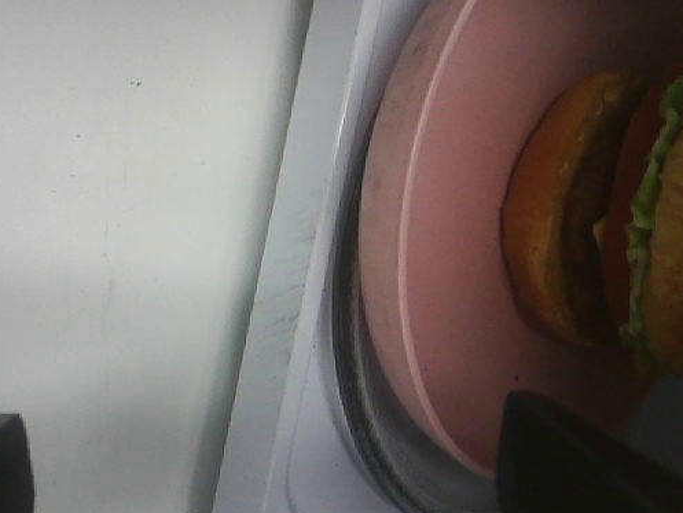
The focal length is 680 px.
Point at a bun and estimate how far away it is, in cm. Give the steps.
Pixel: (564, 172)
Endpoints: (552, 333), (578, 82)
Apparent span = √((578 − 552)² + (333 − 82)²) = 252 px
True span ≈ 9.4 cm
Distance from the camera = focal length × true span / apparent span = 680 × 9.4 / 252 = 25.4 cm
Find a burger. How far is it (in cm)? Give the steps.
Pixel: (598, 208)
Endpoints: (597, 73), (597, 344)
Apparent span = 344 − 73 = 271 px
True span ≈ 10.0 cm
Distance from the camera = focal length × true span / apparent span = 680 × 10.0 / 271 = 25.1 cm
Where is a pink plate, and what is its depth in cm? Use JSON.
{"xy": [506, 36], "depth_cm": 24.7}
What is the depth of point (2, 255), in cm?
21.3
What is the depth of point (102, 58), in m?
0.220
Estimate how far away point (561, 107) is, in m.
0.254
